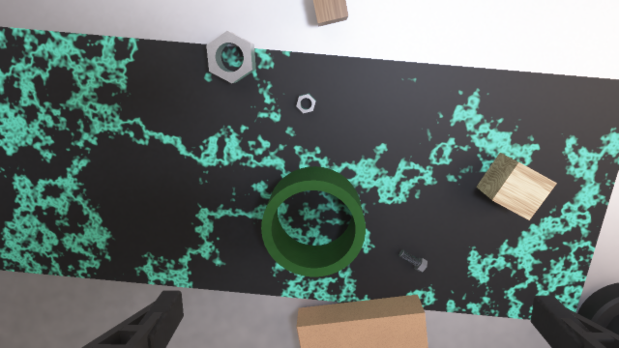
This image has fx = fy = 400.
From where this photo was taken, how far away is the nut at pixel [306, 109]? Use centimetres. Somewhere near 37.5 cm.
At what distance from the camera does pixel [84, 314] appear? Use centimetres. Approximately 45.8 cm.
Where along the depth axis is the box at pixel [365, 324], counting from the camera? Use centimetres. 40.5 cm or so.
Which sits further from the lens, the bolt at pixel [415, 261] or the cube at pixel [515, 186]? I'd go with the bolt.
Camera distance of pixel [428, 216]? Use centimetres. Depth: 40.7 cm.
